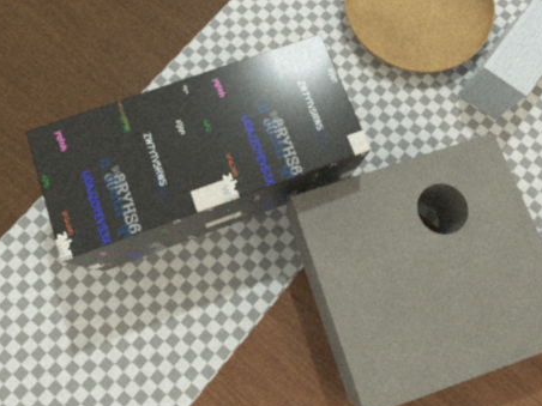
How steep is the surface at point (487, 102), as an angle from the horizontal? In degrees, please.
roughly 90°

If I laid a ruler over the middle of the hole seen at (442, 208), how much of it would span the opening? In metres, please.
roughly 0.043 m

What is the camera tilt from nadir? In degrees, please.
roughly 10°

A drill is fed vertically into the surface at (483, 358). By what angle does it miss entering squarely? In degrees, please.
roughly 0°

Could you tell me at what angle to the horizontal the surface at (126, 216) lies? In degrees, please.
roughly 0°

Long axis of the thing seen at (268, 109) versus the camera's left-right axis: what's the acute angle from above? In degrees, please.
roughly 21°

